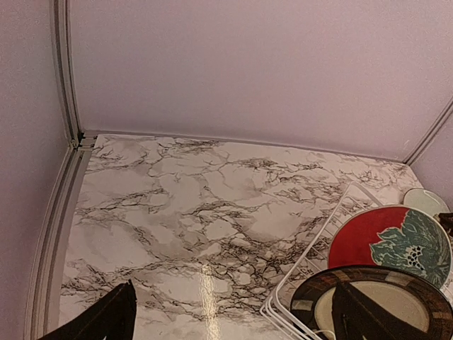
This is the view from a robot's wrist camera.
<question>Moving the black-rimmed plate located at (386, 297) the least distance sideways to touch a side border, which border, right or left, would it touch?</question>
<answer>right</answer>
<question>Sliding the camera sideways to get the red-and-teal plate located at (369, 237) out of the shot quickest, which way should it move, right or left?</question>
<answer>left</answer>
